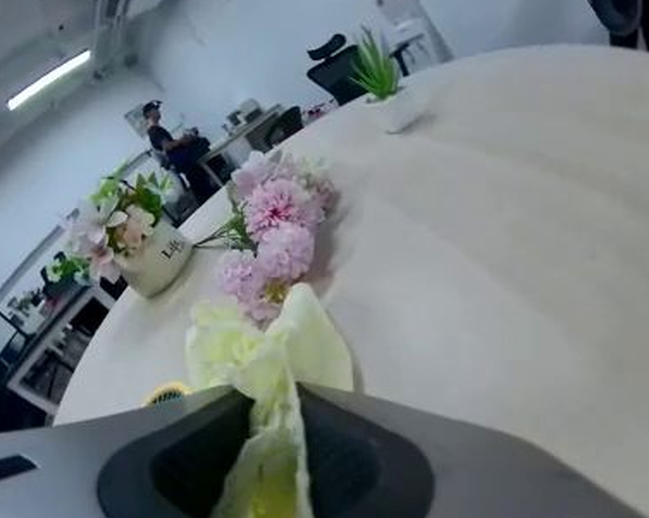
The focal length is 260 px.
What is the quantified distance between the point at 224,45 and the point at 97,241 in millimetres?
3759

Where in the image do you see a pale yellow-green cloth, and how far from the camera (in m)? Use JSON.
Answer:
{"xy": [265, 377], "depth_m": 0.092}

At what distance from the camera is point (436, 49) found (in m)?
1.733

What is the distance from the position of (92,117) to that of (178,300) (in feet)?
16.848

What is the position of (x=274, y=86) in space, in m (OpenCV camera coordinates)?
(-0.550, -2.168, 2.878)

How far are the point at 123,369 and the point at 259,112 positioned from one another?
12.348ft

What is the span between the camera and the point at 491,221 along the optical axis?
16.0 cm

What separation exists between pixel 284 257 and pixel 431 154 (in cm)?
18.7

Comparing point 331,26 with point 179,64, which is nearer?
point 331,26

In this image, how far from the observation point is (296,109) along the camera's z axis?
2559mm

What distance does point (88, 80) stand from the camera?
9.183ft

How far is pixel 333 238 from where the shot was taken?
0.231m

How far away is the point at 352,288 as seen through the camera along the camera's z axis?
178mm

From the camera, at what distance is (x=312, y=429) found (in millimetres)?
82

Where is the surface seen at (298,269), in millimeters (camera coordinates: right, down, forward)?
(-18, 7, 184)

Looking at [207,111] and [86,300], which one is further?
[207,111]

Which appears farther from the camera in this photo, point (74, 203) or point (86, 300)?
point (74, 203)

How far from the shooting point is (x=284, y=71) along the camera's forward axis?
265.3 centimetres
